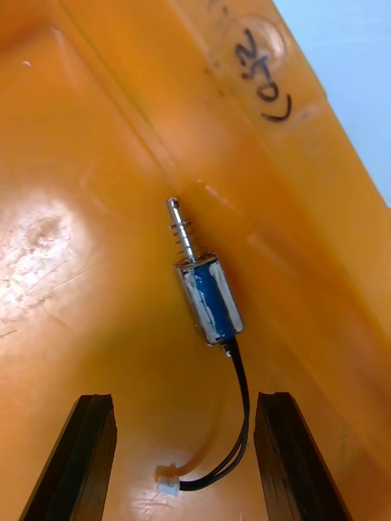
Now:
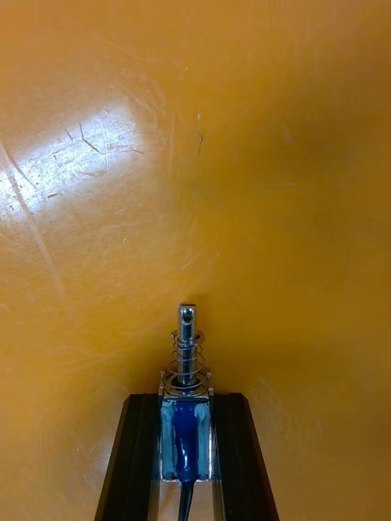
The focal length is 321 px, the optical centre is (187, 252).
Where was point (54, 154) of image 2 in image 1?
out of view
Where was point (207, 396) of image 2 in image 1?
moved
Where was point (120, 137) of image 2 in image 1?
out of view
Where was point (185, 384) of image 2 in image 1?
moved
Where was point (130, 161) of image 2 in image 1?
out of view
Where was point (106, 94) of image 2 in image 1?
out of view
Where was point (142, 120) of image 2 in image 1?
out of view
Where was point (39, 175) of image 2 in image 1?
out of view
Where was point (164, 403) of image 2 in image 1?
moved
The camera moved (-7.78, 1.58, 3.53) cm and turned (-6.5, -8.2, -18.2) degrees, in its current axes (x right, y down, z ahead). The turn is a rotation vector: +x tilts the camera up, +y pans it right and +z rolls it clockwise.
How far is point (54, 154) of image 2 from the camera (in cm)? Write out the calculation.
In image 1: out of view, so can't triangulate
Depth by eye ~ 8.7 cm
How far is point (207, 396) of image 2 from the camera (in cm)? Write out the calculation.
In image 1: it moved, so can't triangulate
Depth by eye ~ 9.2 cm
